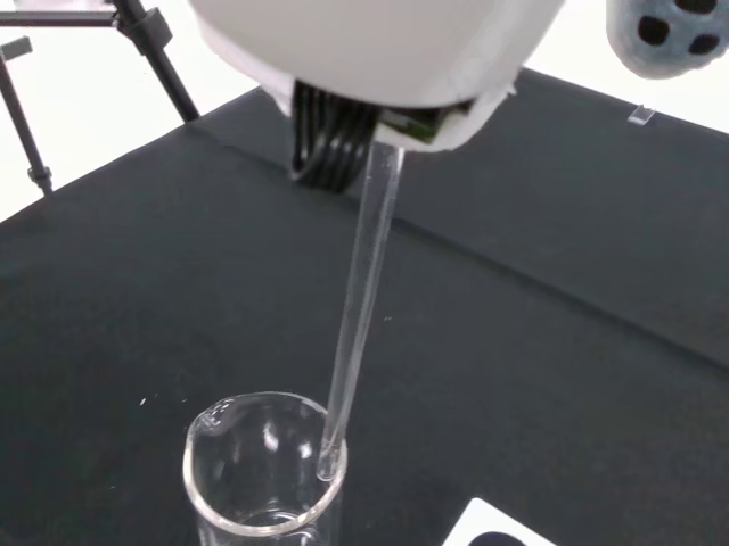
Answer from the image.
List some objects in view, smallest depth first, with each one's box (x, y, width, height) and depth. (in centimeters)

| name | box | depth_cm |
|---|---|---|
| white card | [443, 498, 113, 48] | 29.1 |
| clear glass beaker | [183, 392, 164, 154] | 34.3 |

